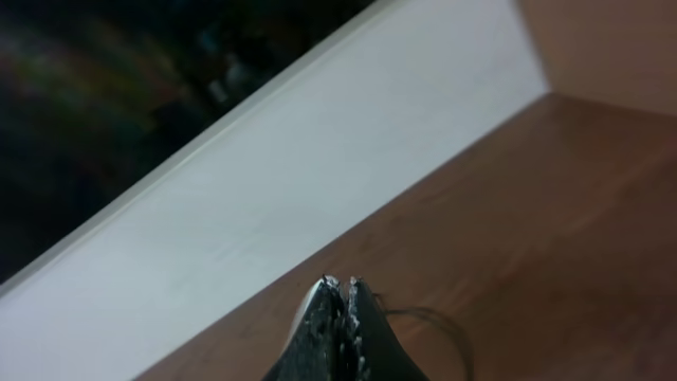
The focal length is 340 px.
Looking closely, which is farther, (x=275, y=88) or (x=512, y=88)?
(x=512, y=88)

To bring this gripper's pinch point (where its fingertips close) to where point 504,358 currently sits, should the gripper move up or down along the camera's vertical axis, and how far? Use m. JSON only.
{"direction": "down", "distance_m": 0.178}

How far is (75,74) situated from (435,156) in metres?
1.576

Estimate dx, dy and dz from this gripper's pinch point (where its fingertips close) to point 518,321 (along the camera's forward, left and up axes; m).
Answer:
(0.356, -0.243, -0.140)

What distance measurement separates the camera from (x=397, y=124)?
75.2 cm

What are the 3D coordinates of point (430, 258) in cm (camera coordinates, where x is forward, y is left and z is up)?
(62.1, -17.1, -12.6)

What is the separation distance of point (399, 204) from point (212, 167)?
422 mm

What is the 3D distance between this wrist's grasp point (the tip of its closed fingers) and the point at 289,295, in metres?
0.719

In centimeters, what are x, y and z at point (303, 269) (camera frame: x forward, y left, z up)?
(82.5, 7.8, -19.3)

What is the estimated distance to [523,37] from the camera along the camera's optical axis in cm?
72.4

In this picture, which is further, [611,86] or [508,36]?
[508,36]

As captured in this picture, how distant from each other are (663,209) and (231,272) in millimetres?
796

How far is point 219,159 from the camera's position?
71.0 cm

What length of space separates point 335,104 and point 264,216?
11.58 inches

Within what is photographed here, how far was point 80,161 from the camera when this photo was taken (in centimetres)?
160.8

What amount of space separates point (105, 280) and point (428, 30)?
882 mm

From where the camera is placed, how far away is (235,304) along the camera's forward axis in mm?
857

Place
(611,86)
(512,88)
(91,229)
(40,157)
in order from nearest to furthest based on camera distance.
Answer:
(611,86) < (91,229) < (512,88) < (40,157)

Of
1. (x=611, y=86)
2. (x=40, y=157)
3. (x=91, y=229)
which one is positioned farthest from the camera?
(x=40, y=157)

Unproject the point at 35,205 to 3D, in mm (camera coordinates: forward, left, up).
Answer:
(1636, 1445, -81)

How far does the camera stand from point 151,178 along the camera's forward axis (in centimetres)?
70.5

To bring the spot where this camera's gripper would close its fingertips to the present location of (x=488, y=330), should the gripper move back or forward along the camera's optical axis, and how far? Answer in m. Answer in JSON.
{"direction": "forward", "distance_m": 0.369}

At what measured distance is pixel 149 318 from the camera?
823mm

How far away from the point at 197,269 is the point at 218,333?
16.9 centimetres

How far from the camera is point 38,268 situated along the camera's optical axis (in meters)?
0.729

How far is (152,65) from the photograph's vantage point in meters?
1.532

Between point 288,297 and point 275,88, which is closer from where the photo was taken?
point 275,88
